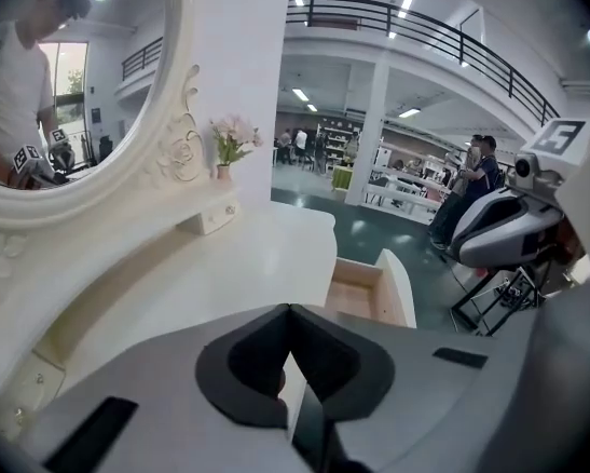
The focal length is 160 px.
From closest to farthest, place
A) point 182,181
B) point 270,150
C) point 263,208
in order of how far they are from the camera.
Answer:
point 182,181
point 263,208
point 270,150

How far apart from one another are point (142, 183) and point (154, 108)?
0.525ft

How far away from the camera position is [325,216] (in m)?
0.55

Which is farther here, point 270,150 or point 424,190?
point 424,190

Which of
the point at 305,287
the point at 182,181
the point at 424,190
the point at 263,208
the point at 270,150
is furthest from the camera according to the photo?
the point at 424,190

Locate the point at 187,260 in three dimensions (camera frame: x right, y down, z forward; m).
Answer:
(-0.218, 0.052, 0.292)

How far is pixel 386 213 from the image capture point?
9.393 ft

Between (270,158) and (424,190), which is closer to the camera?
(270,158)

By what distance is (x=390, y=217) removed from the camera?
2.74m

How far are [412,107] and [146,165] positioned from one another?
5.20m

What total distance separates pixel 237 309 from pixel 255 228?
23.8 cm

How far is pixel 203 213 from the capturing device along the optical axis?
335 mm

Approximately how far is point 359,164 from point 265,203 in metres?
2.56

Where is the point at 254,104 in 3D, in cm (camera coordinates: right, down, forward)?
(-18.1, -59.1, 58.1)

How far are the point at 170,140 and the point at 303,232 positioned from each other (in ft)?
1.34

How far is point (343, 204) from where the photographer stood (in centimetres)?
292.9

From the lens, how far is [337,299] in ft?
1.42

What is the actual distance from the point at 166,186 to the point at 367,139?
283.0cm

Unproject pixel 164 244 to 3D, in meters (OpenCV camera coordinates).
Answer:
(-0.299, 0.023, 0.311)

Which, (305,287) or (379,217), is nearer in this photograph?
(305,287)

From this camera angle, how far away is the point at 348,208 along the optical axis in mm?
2795

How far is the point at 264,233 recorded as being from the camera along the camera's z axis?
16.26 inches

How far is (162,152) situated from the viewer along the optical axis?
27.1 cm
